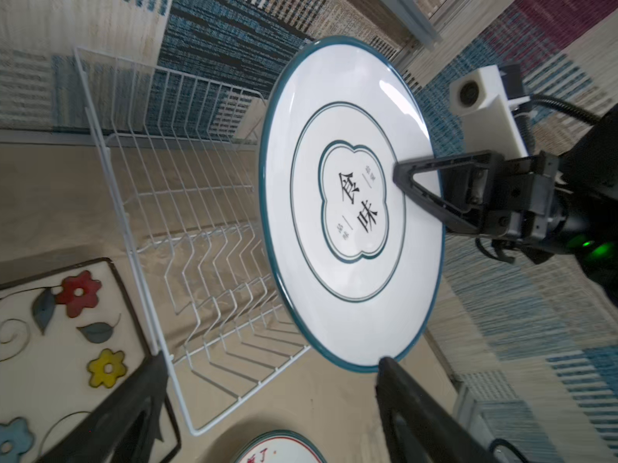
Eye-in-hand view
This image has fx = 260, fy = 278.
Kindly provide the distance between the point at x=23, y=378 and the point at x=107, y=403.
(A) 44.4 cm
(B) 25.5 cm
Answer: (B)
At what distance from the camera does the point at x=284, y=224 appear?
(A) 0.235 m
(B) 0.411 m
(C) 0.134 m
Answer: (C)
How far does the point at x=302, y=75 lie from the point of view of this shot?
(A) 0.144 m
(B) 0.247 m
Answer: (A)
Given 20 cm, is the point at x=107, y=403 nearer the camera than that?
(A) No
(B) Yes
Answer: (B)
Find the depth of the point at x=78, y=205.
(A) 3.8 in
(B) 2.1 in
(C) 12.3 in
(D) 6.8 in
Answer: (C)
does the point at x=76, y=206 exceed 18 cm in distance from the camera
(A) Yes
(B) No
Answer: (A)
